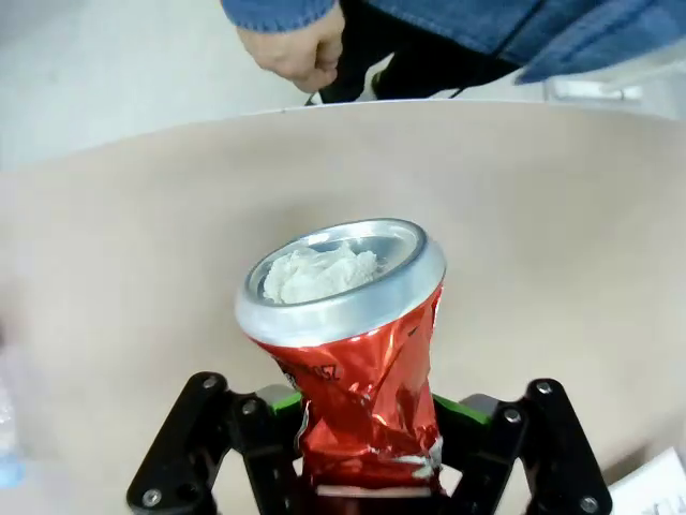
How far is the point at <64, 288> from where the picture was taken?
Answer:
~19.1 cm
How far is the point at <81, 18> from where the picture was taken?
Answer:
~89.8 cm
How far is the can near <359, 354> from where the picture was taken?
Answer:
~7.9 cm
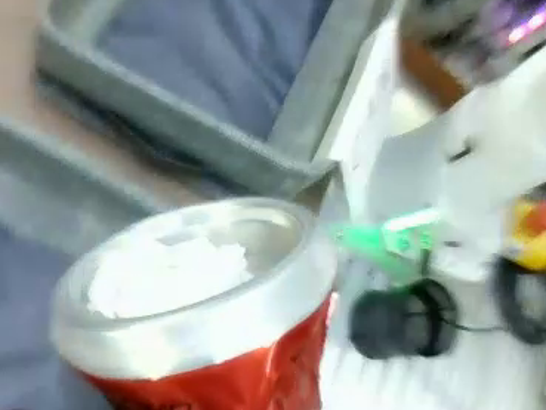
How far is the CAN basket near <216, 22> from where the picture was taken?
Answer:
~46.2 cm
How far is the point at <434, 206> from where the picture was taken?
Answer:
~56.7 cm
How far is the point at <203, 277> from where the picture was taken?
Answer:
~9.4 cm
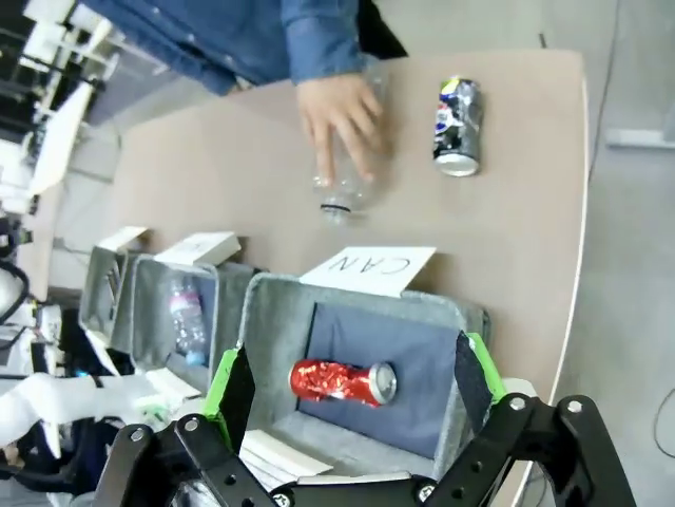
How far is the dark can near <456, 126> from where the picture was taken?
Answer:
~41.1 cm
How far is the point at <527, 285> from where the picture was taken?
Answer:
~38.4 cm
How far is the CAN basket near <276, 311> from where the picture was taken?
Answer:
~51.9 cm
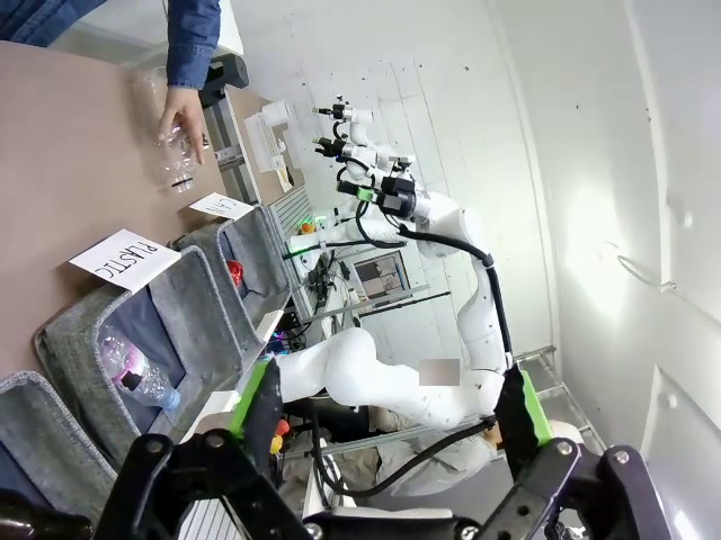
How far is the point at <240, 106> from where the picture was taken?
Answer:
~180.6 cm
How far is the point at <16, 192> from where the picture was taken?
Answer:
~33.1 cm
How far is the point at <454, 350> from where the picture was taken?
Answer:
~390.3 cm
